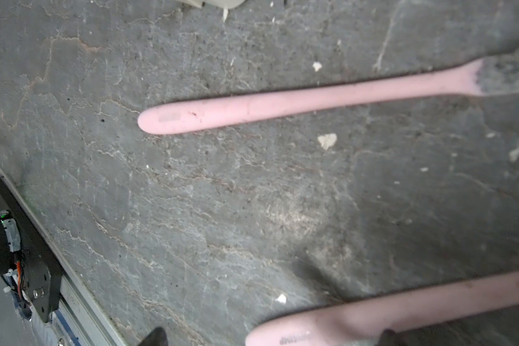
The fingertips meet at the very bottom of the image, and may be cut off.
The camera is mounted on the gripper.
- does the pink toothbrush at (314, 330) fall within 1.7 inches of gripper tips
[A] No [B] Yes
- B
